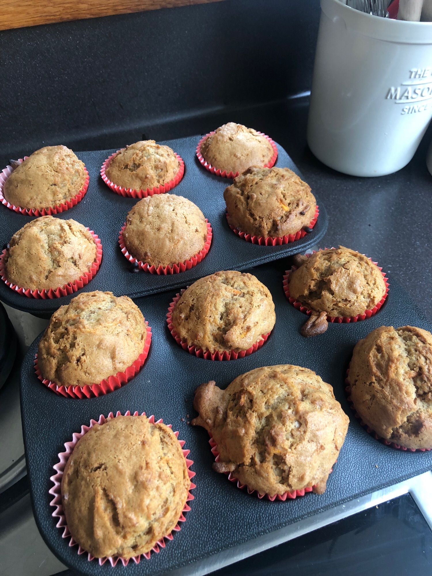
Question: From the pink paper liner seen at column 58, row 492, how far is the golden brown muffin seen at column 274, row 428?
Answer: approx. 11.2 centimeters

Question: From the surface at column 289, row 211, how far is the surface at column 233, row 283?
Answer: approx. 7.1 centimeters

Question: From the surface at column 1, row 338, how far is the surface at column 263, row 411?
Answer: approx. 17.4 centimeters

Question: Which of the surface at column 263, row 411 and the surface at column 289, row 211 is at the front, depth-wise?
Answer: the surface at column 263, row 411

